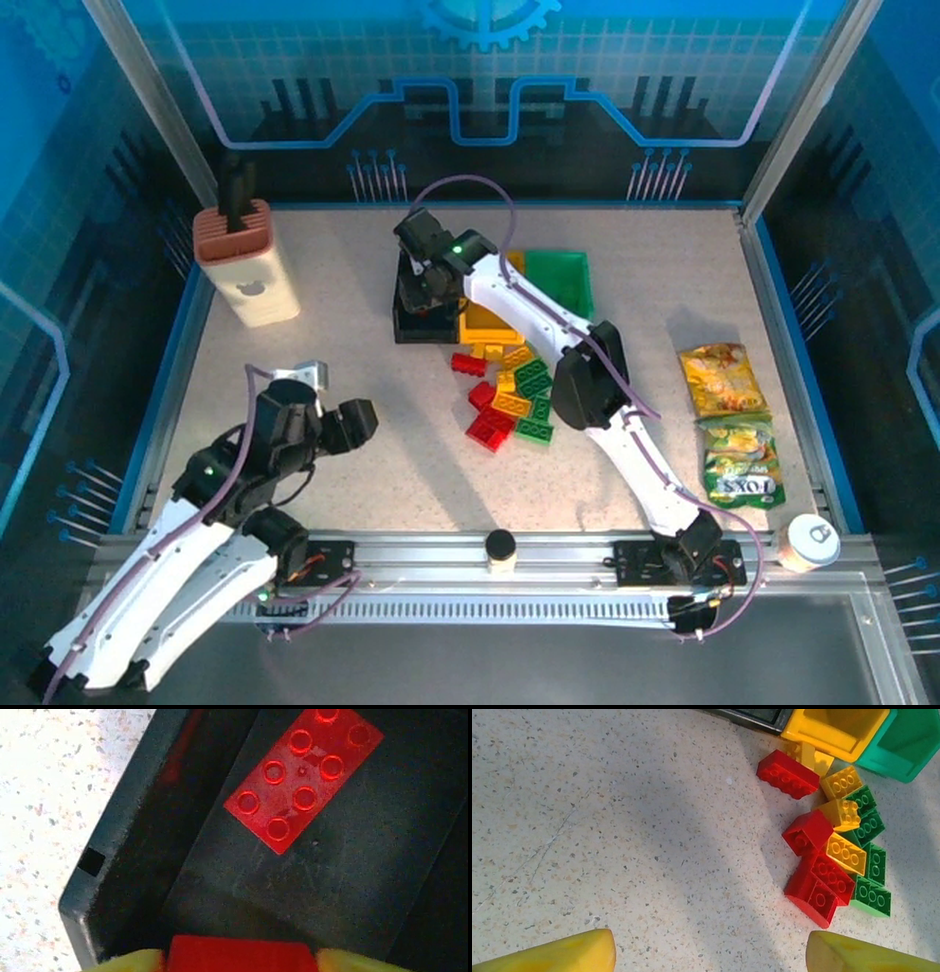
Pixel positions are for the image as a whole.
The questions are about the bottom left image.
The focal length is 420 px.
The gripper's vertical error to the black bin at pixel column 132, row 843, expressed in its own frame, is 1 cm up.
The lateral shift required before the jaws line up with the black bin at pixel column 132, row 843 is 3 cm left.
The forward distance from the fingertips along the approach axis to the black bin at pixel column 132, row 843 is 4 cm.
